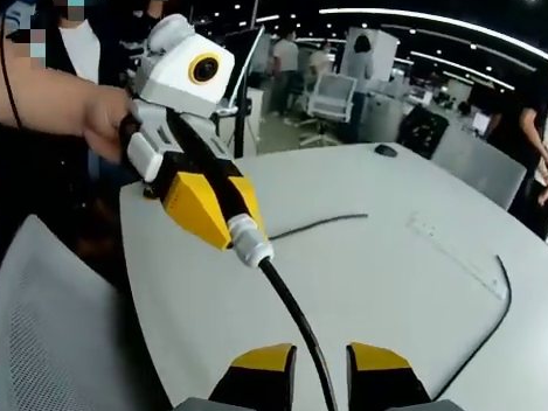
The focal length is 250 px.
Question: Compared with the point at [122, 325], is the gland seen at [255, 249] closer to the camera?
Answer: yes

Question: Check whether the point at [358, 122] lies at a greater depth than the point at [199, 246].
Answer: yes

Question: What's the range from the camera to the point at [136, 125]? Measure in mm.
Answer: 155

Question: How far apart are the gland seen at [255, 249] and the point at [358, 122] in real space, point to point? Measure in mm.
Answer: 3646

